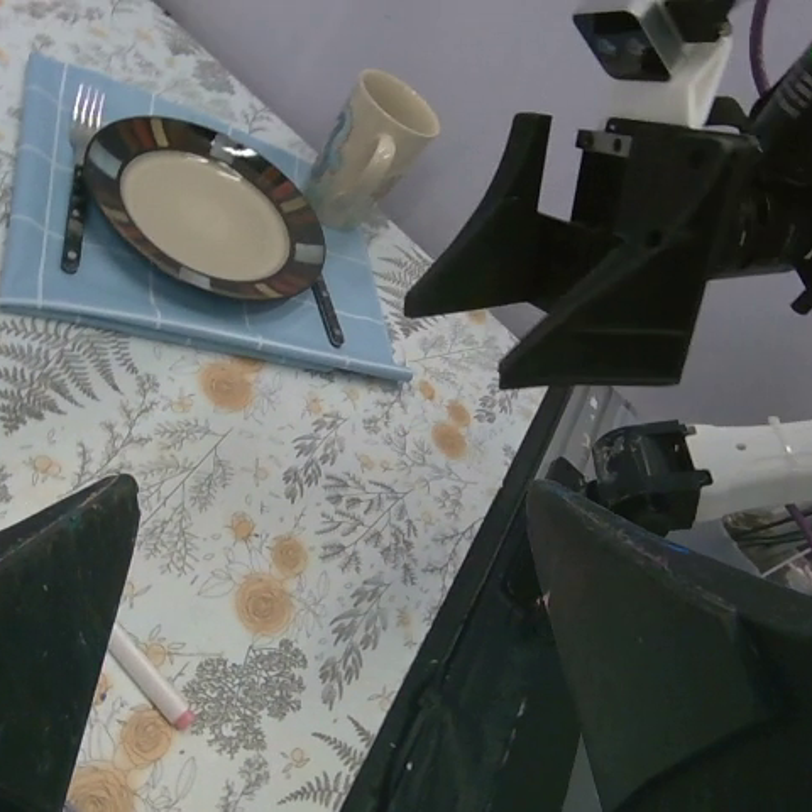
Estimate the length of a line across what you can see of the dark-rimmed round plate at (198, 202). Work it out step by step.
Real size ≈ 21.8 cm
Opposite edges: (88, 150), (321, 266)
Size in the image = √((321 - 88)² + (266 - 150)²) = 260 px
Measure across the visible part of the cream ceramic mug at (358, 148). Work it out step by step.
Real size ≈ 7.8 cm
Opposite edges: (335, 128), (397, 181)
Size in the image = √((397 - 335)² + (181 - 128)²) = 82 px
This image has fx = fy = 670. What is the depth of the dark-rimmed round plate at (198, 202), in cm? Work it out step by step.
Depth = focal length × real size / size in the image = 670 × 21.8 / 260 = 56.2 cm
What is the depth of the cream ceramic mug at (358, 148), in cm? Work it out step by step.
Depth = focal length × real size / size in the image = 670 × 7.8 / 82 = 63.7 cm
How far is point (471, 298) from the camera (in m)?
0.361
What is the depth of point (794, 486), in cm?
48.4
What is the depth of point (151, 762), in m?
0.344
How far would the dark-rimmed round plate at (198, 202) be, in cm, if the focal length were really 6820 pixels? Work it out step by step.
Depth = focal length × real size / size in the image = 6820 × 21.8 / 260 = 571.8 cm
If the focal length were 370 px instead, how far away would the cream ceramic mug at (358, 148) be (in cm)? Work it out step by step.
Depth = focal length × real size / size in the image = 370 × 7.8 / 82 = 35.2 cm
